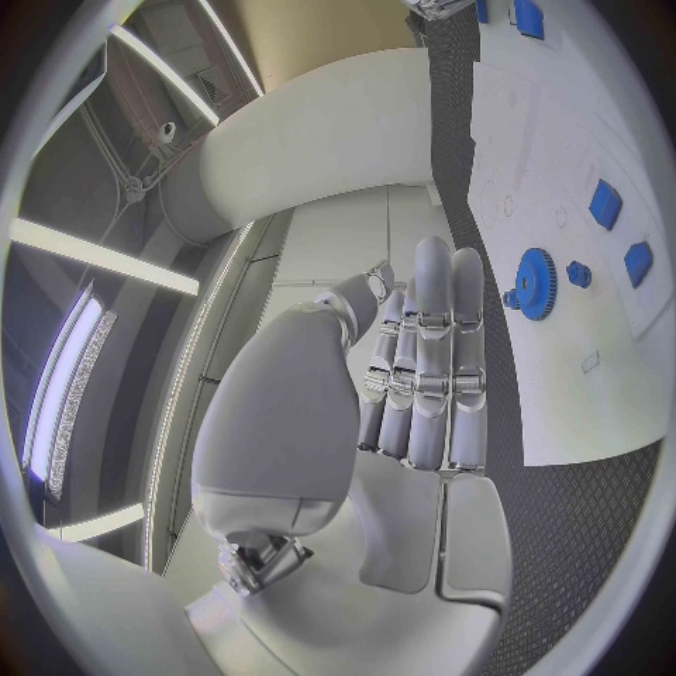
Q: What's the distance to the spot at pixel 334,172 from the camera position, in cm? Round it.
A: 107 cm from the camera.
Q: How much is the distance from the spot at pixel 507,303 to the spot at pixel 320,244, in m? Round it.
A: ~1.25 m
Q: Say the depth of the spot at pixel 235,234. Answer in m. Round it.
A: Looks like 1.45 m.
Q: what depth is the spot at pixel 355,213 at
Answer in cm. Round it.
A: 131 cm, roughly.
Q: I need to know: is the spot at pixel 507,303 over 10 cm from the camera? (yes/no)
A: Yes
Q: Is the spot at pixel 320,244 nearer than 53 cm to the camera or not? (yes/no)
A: No
